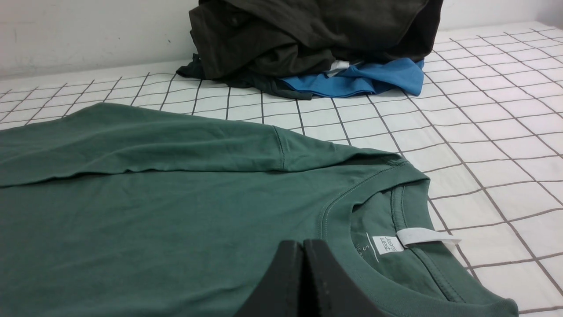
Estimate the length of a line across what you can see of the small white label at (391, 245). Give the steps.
True size ≈ 2.1 cm
Edges: (374, 245), (401, 245)
Size in pixels = 401 − 374 = 27 px
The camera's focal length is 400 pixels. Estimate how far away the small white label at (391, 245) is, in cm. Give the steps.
Distance from the camera = focal length × true size ÷ size in pixels = 400 × 2.1 ÷ 27 = 31.1 cm
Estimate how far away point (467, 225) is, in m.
0.334
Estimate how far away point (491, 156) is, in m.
0.413
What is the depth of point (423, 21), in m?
0.552
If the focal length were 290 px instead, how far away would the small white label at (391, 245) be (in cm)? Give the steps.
Distance from the camera = focal length × true size ÷ size in pixels = 290 × 2.1 ÷ 27 = 22.6 cm
